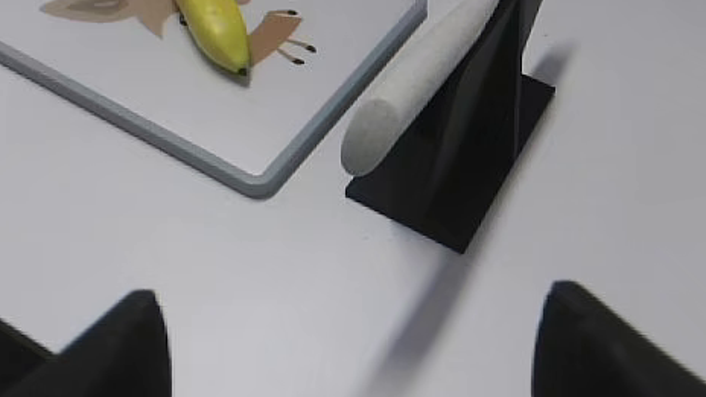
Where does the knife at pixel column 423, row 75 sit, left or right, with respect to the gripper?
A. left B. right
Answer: B.
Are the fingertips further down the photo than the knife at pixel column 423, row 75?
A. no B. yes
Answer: B.
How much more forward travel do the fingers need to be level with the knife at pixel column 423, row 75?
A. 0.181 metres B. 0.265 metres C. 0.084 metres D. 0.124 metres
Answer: A.
